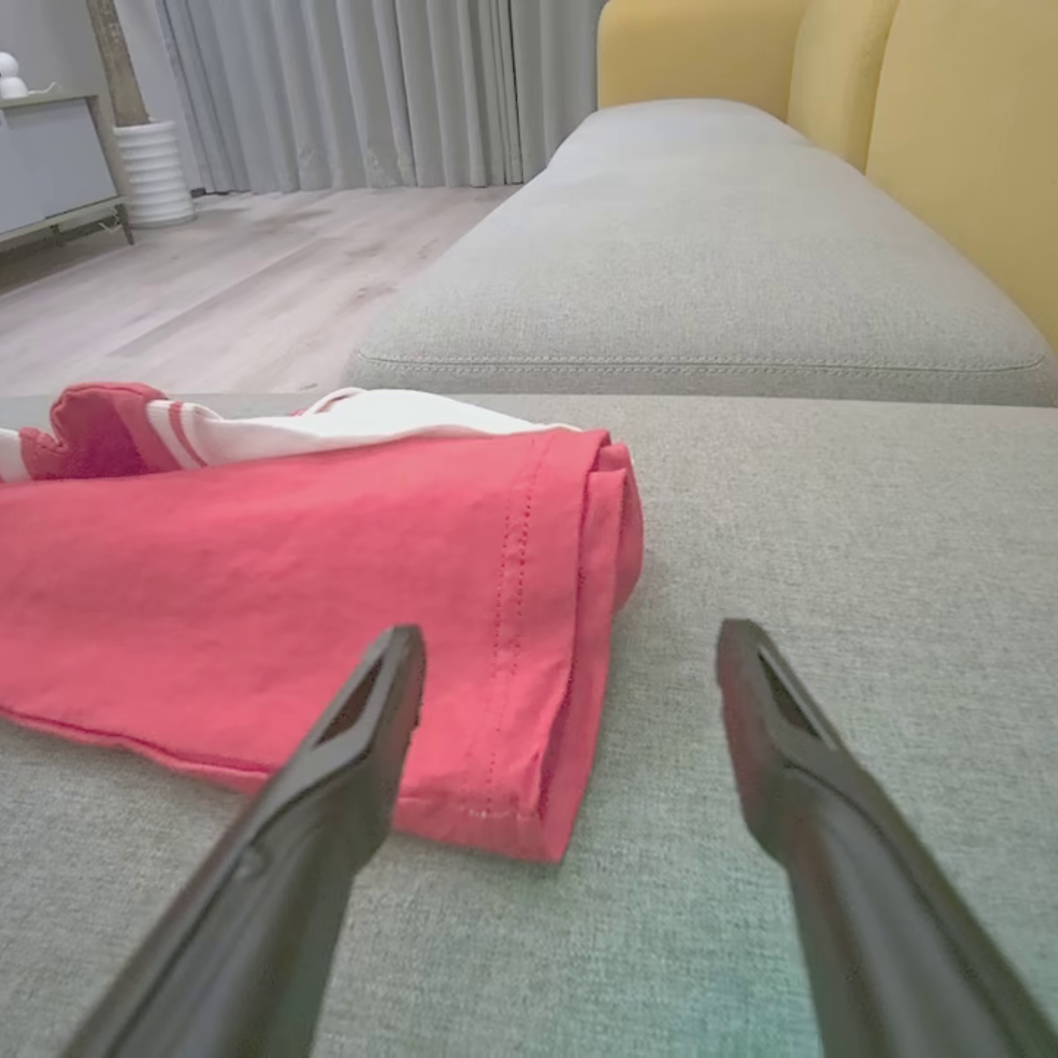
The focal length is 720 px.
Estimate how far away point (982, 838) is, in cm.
14.8
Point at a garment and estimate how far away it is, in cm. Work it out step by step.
Position in the image: (150, 607)
Opposite edges: (82, 739), (157, 394)
Apparent size = √((157 − 82)² + (739 − 394)²) = 353 px
True size ≈ 8.9 cm
Distance from the camera = focal length × true size / apparent size = 720 × 8.9 / 353 = 18.2 cm
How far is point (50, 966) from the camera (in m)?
0.135
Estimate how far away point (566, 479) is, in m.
0.170
